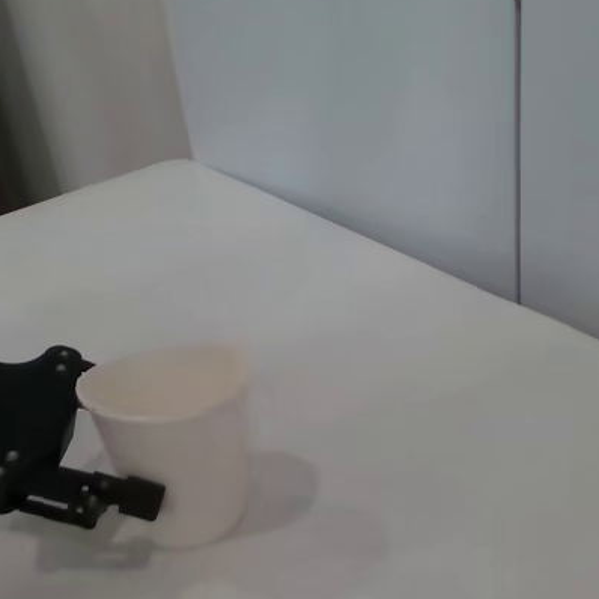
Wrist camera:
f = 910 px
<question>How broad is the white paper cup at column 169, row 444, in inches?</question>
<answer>2.5</answer>
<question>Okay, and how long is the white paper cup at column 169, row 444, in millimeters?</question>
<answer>93</answer>
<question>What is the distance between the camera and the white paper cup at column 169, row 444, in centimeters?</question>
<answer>39.3</answer>
